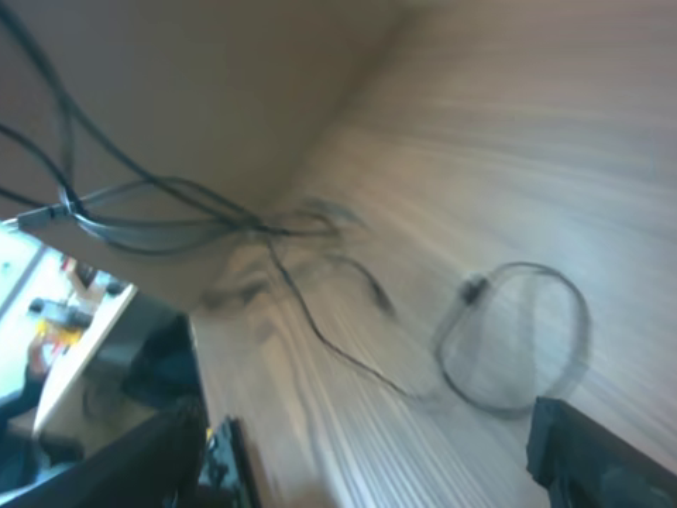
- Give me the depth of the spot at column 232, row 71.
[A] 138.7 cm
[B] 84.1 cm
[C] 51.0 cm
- B
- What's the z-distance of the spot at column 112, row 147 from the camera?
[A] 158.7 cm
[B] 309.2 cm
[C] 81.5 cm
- C
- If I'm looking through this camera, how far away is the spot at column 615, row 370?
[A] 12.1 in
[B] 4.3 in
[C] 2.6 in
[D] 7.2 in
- A
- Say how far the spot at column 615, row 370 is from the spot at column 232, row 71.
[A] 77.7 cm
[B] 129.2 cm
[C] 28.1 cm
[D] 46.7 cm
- A
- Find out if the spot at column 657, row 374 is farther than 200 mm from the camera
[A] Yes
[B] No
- A
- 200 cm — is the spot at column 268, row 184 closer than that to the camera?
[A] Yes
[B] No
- A
